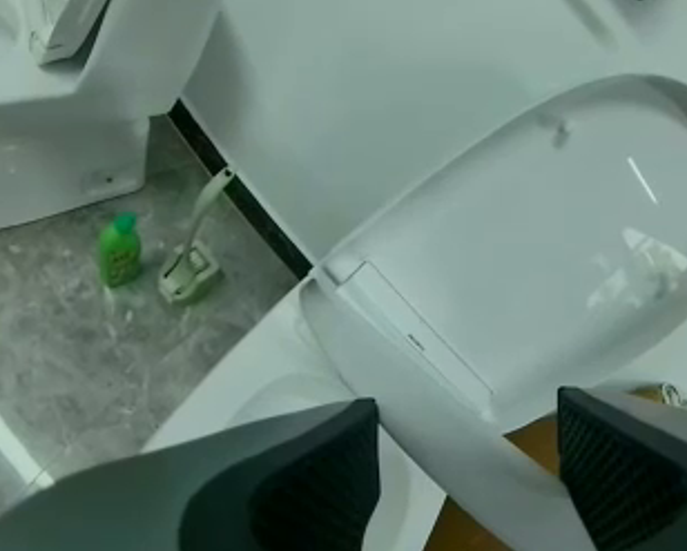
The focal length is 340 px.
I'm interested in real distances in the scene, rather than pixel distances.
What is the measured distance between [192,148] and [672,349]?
136.3 centimetres

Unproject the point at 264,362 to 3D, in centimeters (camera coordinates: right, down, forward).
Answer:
(-9.6, 10.3, 41.8)

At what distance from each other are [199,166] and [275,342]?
778 millimetres

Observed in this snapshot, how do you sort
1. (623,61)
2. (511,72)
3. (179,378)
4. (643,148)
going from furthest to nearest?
(179,378)
(511,72)
(623,61)
(643,148)

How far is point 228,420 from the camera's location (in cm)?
38.8

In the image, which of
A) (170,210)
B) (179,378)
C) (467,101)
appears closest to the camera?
(467,101)

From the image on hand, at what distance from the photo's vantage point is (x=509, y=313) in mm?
432

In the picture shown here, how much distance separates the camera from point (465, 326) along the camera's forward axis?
1.554 ft

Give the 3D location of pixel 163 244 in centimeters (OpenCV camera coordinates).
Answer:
(-45.2, -6.9, 86.1)

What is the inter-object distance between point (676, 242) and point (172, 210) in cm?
107.3

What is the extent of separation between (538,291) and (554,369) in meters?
0.138

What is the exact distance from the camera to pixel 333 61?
0.602m

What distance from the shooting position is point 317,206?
82.6 cm

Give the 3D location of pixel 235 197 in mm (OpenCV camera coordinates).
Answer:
(-316, -216, 990)

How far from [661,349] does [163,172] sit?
1319mm

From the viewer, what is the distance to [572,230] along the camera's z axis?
34.3 centimetres

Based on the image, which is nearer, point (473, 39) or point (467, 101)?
point (473, 39)

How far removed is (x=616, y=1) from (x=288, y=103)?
66.2 cm

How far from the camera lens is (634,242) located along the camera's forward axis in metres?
0.308

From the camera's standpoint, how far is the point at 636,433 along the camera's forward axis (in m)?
0.048

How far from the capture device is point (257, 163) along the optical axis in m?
0.874

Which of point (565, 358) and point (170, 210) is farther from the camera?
point (170, 210)

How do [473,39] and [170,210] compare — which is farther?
[170,210]
